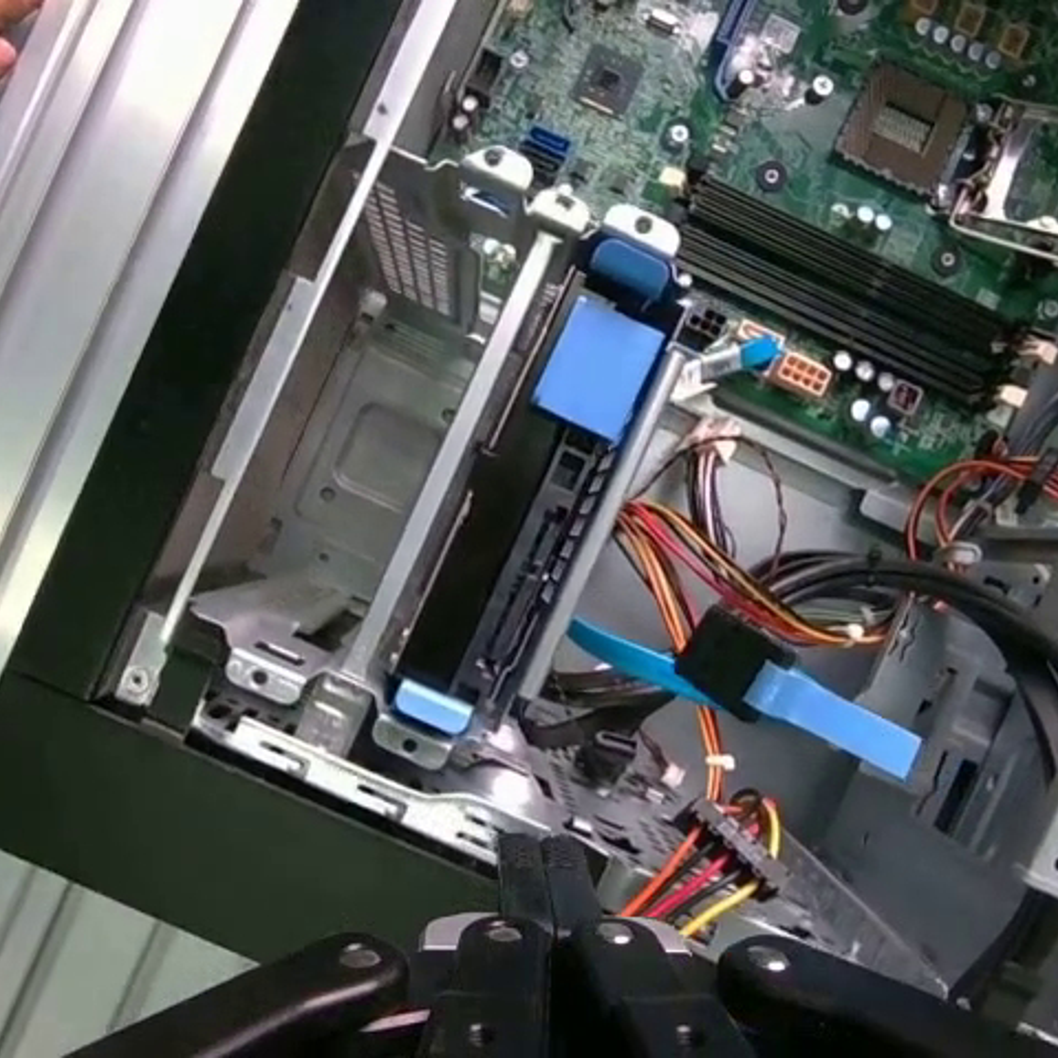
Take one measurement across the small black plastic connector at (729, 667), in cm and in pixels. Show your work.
Physical span ≈ 1.4 cm
Endpoints: (711, 697), (755, 629)
Span in pixels = √((755 − 711)² + (697 − 629)²) = 81 px
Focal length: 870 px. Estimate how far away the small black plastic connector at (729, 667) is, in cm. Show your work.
Distance = focal length × physical span ÷ span in pixels = 870 × 1.4 ÷ 81 = 15.0 cm
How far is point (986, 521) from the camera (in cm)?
32.1
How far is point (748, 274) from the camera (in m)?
0.327
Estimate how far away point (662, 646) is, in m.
0.349
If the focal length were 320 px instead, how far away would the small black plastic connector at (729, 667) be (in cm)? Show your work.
Distance = focal length × physical span ÷ span in pixels = 320 × 1.4 ÷ 81 = 5.5 cm
